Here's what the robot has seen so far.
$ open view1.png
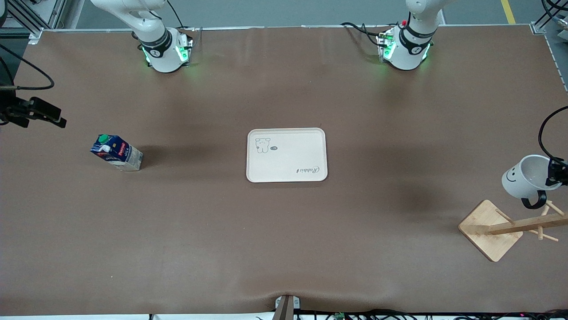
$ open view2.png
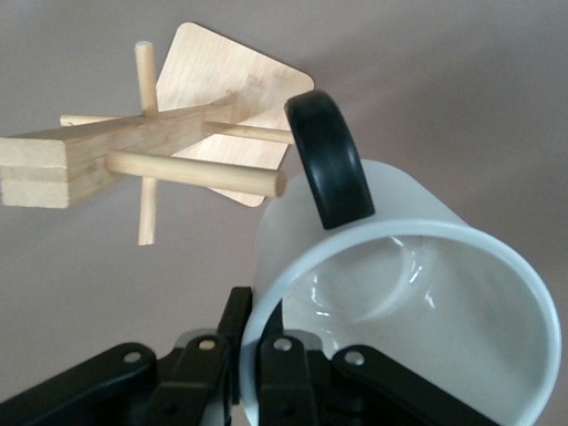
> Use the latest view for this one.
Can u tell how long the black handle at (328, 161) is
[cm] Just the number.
3.8
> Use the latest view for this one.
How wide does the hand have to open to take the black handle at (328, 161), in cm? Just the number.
1.5
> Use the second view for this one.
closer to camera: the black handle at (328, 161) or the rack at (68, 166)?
black handle
